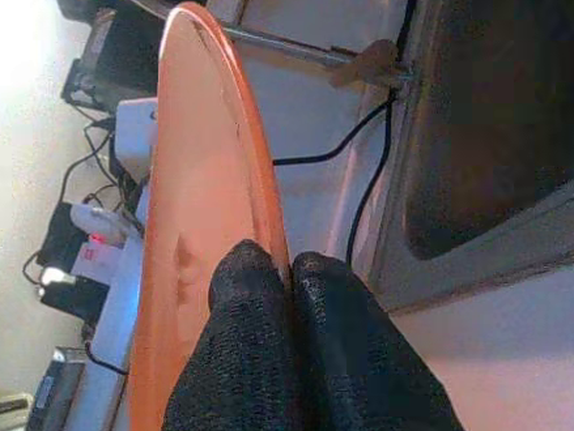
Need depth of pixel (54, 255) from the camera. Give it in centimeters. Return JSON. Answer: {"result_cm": 60.4}
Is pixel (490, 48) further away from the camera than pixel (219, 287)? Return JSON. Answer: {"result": true}
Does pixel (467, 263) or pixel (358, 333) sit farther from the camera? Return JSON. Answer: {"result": "pixel (467, 263)"}
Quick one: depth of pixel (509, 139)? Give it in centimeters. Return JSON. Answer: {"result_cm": 50.4}
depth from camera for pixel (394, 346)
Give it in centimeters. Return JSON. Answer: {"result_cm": 6.9}
